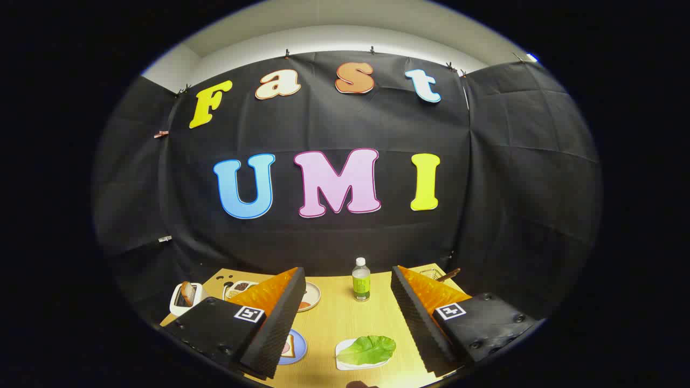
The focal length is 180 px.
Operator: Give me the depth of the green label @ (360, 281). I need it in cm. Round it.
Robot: 54 cm
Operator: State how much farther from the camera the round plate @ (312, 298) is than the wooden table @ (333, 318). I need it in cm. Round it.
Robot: 11 cm
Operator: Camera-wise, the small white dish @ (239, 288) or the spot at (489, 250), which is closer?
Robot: the small white dish @ (239, 288)
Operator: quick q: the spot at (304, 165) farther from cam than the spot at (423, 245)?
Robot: no
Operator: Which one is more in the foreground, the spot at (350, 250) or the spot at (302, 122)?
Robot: the spot at (302, 122)
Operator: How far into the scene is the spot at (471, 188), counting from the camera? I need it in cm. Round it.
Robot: 83 cm
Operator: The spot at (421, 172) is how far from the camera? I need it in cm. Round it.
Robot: 79 cm
